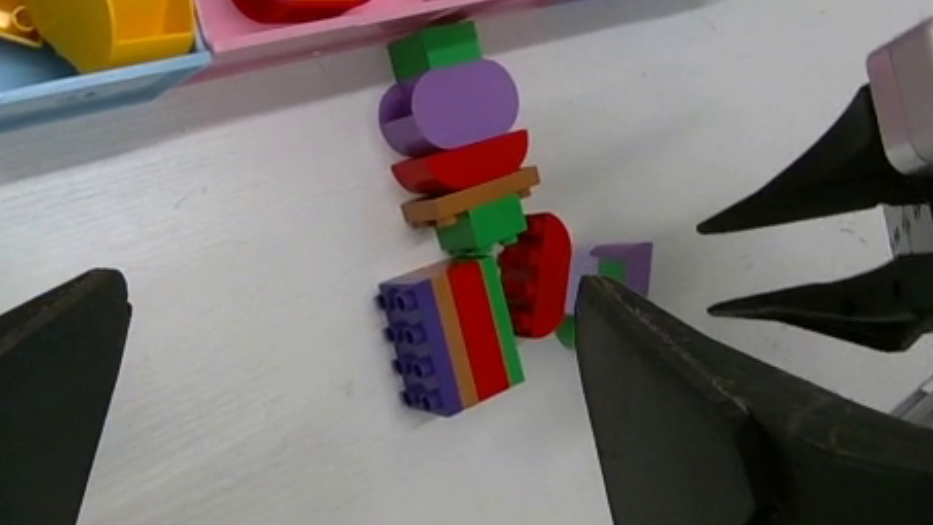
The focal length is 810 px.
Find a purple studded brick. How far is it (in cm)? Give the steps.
Pixel: (458, 106)
Edge pixels: (379, 122), (518, 93)
Size in pixels = √((518 - 379)² + (122 - 93)²) = 142 px
True size ≈ 7.1 cm
Depth = focal length · true size / size in pixels = 810 · 7.1 / 142 = 40.5 cm
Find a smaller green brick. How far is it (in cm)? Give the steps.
Pixel: (435, 48)
Edge pixels: (392, 61), (477, 36)
Size in pixels = √((477 - 392)² + (61 - 36)²) = 89 px
True size ≈ 4.3 cm
Depth = focal length · true size / size in pixels = 810 · 4.3 / 89 = 39.1 cm
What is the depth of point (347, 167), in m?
0.387
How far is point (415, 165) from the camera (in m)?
0.382
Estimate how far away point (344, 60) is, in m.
0.391
